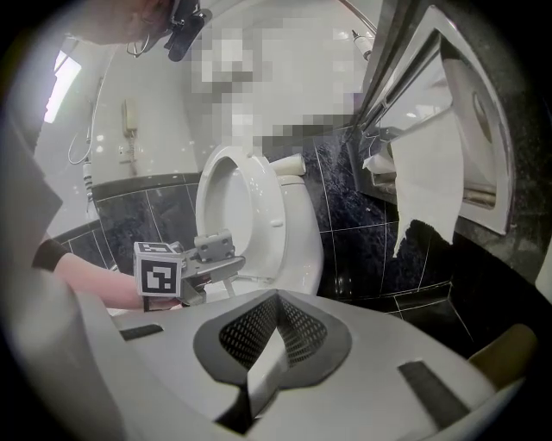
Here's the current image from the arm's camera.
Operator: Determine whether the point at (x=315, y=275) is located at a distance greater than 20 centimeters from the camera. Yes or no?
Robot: Yes
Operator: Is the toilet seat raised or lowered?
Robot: Raised
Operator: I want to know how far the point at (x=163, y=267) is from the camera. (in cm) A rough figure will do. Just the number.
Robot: 14
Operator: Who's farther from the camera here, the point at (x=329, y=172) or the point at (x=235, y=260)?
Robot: point at (x=329, y=172)
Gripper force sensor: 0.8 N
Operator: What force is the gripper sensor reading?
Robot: The gripper force sensor reads 0.8 N.
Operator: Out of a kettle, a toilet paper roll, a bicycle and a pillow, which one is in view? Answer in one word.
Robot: Toilet paper roll
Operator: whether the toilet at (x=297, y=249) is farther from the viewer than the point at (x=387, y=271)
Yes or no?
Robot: No
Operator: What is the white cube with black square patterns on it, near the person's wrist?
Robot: A fiducial marker cube
